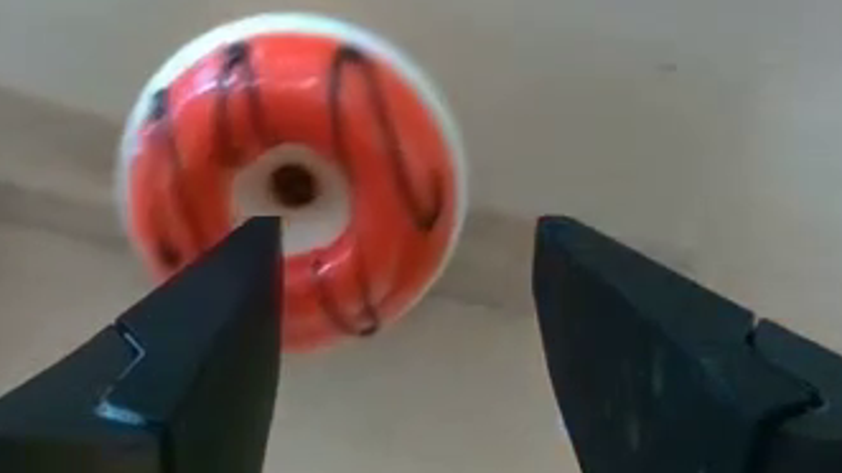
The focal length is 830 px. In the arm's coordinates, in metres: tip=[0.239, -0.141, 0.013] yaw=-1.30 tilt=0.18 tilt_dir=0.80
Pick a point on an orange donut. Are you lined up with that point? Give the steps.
Orange donut: pixel (298, 176)
Where the gripper would land: (424, 235)
Offset right in the image: about -0.019 m
Offset up in the image: about 0.007 m
Image right, in the arm's axes = (cos(yaw), sin(yaw)) = (cos(-1.30), sin(-1.30)) = (0.267, -0.964)
Image up, in the arm's axes = (-sin(yaw), cos(yaw)) = (0.964, 0.267)
Move = offset right * image right + offset up * image up = -0.019 * (0.267, -0.964) + 0.007 * (0.964, 0.267) = (0.002, 0.020) m
Goal = tip + move = (0.239, -0.141) + (0.002, 0.020) = (0.241, -0.121) m
Distance to move = sqrt(0.002^2 + 0.020^2) = 0.02010 m
Lined up (within 0.02 m)? 0.02010 >= 0.02, so no
